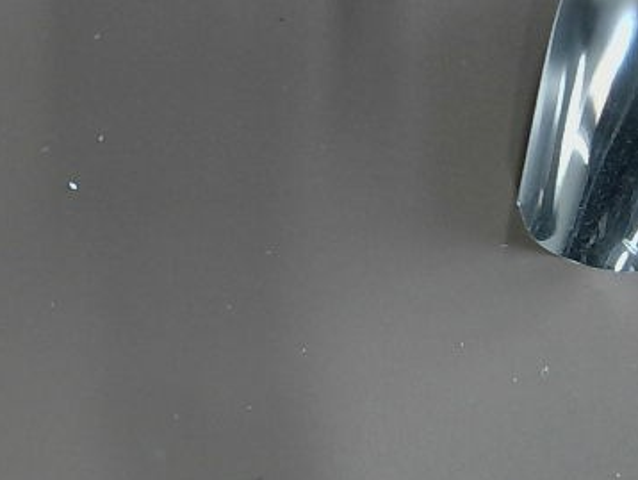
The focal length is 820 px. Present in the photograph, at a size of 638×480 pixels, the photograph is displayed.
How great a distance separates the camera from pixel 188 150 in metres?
0.348

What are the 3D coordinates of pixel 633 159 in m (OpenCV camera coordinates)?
(0.121, -0.031, 0.315)

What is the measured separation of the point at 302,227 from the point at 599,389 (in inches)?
5.59

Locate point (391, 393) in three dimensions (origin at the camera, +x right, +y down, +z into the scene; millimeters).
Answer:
(30, 65, 347)

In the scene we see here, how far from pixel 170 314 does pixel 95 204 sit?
0.056 metres

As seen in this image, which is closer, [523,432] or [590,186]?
[590,186]

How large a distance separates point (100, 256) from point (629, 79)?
22.4 cm

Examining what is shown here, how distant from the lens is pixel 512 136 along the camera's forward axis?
0.340 meters

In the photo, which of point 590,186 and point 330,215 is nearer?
point 590,186

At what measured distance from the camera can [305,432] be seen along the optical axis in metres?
0.350

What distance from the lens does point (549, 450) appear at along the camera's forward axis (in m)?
0.345

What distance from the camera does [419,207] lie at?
343 millimetres

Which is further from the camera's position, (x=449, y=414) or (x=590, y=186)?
(x=449, y=414)

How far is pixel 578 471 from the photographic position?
0.344m

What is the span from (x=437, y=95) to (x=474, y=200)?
1.83 inches

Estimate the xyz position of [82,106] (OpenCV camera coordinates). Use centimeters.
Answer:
(-9.9, -5.6, 34.9)

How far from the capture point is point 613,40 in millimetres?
307

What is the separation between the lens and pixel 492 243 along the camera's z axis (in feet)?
1.123

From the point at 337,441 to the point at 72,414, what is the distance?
11.4 centimetres

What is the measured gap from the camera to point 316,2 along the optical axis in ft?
1.122

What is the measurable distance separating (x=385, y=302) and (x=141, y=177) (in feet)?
0.379
